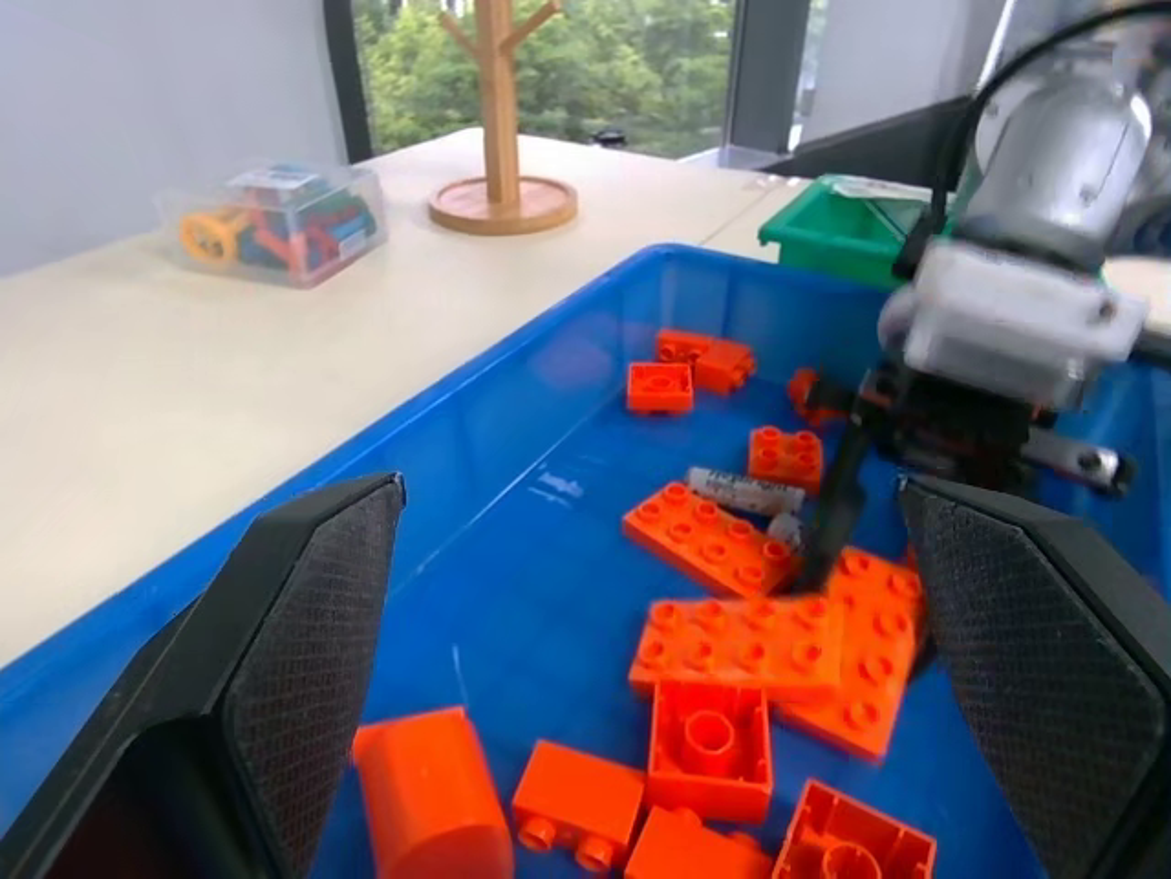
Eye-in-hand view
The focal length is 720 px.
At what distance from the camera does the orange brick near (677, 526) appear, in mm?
266 mm.
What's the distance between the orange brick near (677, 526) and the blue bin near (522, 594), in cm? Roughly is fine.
6 cm.
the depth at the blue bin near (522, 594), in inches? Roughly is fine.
10 in.
